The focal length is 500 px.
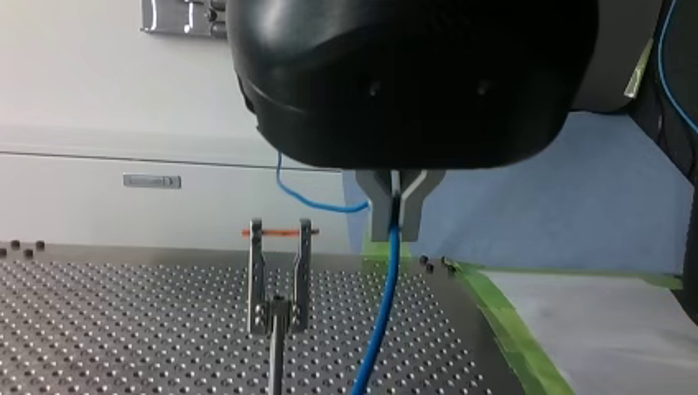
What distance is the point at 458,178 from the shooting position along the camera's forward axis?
101.1 cm

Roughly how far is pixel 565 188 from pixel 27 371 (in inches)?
34.96

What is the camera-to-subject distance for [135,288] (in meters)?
0.541

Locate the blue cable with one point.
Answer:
[382,313]

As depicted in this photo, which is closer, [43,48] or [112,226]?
[112,226]

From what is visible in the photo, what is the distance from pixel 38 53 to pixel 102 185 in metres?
0.449

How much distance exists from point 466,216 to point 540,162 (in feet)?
0.728

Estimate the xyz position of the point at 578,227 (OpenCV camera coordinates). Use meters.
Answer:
(0.395, 0.026, 0.886)

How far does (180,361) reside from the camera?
0.418 meters

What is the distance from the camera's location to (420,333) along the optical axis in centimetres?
49.5

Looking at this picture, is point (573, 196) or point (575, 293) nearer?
point (575, 293)

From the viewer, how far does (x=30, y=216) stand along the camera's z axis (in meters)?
1.073

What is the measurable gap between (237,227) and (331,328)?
0.682 meters

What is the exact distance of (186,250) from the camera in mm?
659

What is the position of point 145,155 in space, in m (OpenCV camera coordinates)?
(-0.448, -0.124, 1.077)

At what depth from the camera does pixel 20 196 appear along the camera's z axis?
1.061 m

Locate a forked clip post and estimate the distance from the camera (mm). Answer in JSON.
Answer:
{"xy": [280, 310], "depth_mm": 269}

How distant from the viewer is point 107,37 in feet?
4.126

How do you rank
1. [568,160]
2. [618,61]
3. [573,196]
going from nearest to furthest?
[573,196] → [568,160] → [618,61]
